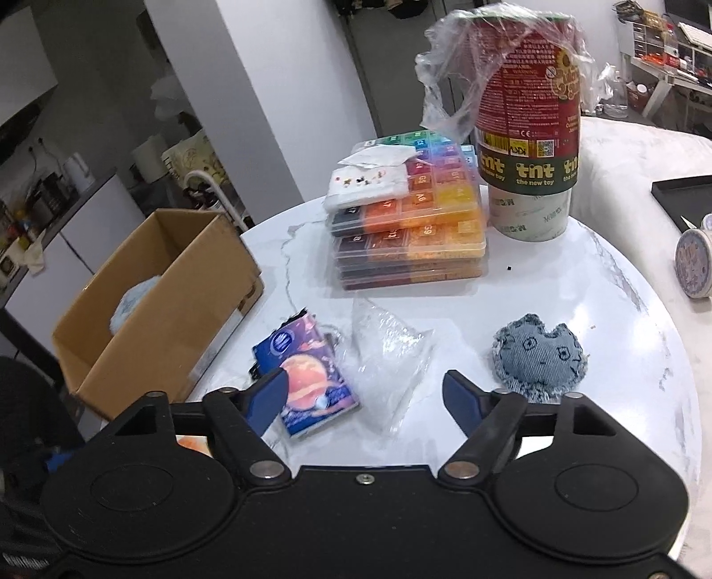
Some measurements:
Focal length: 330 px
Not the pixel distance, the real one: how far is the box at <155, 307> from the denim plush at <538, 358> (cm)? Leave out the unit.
27.8
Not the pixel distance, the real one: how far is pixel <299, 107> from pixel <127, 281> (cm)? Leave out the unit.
93.6
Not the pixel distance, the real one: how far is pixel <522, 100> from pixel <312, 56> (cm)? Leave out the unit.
121.8
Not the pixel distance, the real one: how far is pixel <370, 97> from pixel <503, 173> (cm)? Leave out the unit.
165.6
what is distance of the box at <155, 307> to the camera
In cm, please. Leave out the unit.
22.3
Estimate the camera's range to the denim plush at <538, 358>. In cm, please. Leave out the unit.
18.8
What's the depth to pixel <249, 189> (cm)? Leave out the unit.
106.9
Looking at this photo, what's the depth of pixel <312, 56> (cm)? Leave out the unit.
105.3
